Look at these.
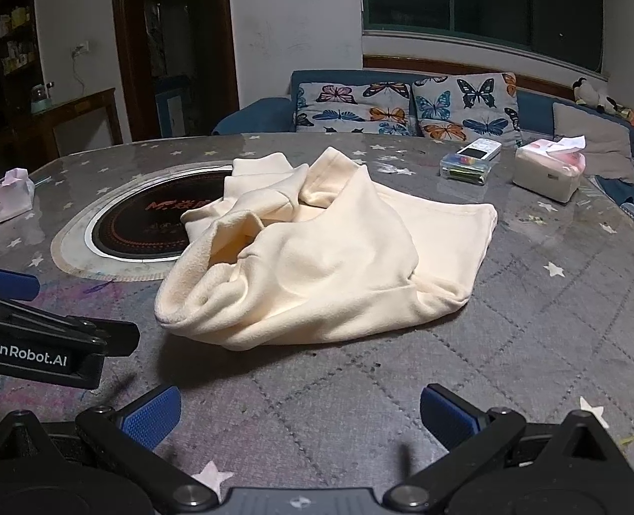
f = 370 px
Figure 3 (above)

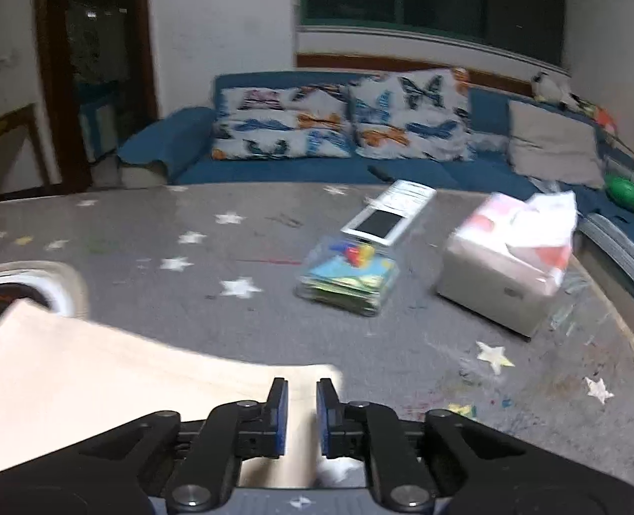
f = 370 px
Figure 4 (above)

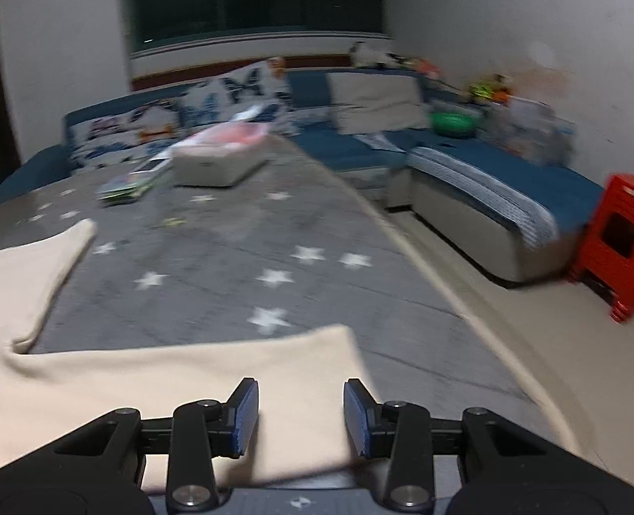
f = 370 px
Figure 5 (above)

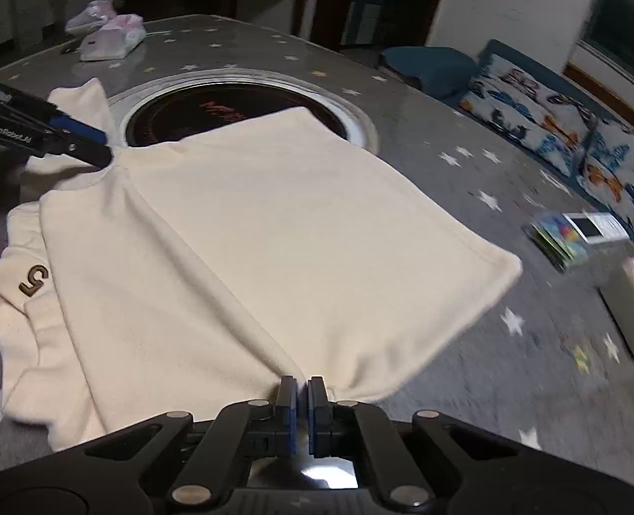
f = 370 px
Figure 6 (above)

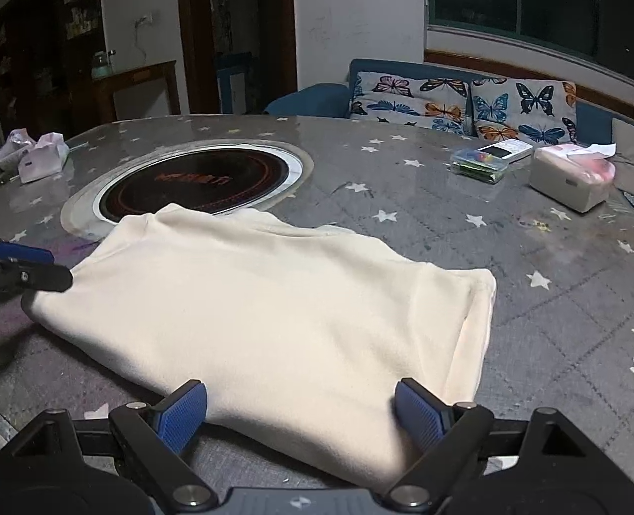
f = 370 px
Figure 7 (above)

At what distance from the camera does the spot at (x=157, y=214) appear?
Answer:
About 0.288 m.
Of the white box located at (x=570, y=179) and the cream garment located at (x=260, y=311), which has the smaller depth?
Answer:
The cream garment.
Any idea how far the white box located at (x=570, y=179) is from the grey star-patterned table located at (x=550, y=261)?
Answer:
About 0.164 m.
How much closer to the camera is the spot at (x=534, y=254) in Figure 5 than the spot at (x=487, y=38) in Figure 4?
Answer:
0.974 m.
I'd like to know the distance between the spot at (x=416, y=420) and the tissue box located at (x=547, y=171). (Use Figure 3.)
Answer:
About 0.405 m.
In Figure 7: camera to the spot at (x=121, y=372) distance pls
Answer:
About 0.162 m.
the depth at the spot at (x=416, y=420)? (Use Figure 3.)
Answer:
About 0.171 m.
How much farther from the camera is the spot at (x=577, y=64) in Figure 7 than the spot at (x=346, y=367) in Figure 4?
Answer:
1.642 m.
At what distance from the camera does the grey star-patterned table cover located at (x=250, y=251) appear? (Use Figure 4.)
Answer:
About 0.331 m.
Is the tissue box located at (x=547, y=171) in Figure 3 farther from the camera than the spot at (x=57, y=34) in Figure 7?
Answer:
No.
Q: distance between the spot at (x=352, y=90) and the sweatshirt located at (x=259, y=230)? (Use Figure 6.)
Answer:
About 0.342 m.
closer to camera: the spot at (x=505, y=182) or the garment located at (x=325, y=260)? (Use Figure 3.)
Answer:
The garment located at (x=325, y=260).
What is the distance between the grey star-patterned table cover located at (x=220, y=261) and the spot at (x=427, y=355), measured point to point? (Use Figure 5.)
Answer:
About 0.174 m.
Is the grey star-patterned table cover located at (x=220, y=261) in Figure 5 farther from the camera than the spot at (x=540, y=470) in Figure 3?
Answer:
Yes.
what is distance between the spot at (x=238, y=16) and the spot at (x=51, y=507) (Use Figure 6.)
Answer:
About 3.279 m.
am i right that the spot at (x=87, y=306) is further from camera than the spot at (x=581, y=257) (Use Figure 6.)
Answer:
No.
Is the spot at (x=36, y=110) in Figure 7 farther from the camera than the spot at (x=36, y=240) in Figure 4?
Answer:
Yes.
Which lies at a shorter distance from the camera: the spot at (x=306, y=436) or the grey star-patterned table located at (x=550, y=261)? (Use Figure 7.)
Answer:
The spot at (x=306, y=436).
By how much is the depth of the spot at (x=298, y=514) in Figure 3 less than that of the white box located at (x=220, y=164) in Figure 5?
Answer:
0.372 m.
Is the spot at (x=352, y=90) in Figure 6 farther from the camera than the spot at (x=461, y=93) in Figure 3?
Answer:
No.
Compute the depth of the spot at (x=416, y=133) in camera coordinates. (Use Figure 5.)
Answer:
About 1.968 m.
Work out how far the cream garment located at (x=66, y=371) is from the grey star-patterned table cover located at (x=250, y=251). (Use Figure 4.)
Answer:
About 0.188 m.
